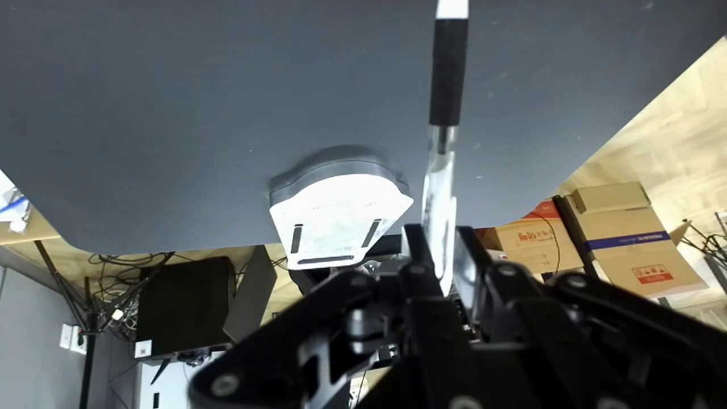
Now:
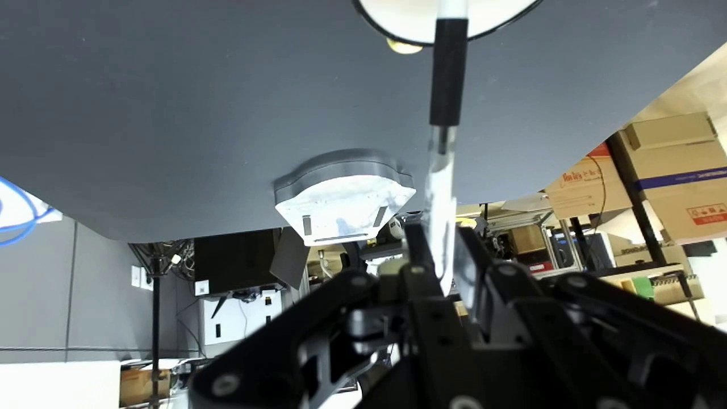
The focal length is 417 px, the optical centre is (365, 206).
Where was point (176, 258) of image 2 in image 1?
[118, 313]
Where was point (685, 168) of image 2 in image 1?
[627, 231]
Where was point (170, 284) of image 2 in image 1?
[106, 345]
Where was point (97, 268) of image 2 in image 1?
[22, 325]
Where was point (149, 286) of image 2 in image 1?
[80, 348]
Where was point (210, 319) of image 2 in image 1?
[148, 387]
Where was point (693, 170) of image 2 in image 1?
[634, 233]
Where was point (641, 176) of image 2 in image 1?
[589, 238]
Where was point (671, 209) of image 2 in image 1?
[618, 269]
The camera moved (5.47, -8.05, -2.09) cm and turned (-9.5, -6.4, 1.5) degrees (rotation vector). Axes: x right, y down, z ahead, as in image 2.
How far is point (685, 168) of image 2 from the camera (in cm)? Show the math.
In image 1: (627, 231)
Lens distortion: small
Without the rotation = (627, 231) rotated by (9.5, 6.4, -1.5) degrees = (699, 153)
Disparity in y = 153 − 168 = -15 px
Pixels from centre = 153 − 206 = -53 px
Depth = (focal length × move down − pixels from centre × move ahead) / disparity = (417 × (-8.05) − (-53) × (-2.09)) / (-15) = (-3356.85 − 110.77) / (-15) = -3467.62 / (-15) = 231.2 cm
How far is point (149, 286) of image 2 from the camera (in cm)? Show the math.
In image 1: (80, 348)
Lens distortion: small
Without the rotation = (80, 348) rotated by (9.5, 6.4, -1.5) degrees = (156, 274)
Disparity in y = 274 − 286 = -12 px
Pixels from centre = 274 − 206 = 68 px
Depth = (focal length × move down − pixels from centre × move ahead) / disparity = (417 × (-8.05) − 68 × (-2.09)) / (-12) = (-3356.85 − (-142.12)) / (-12) = -3214.73 / (-12) = 267.9 cm
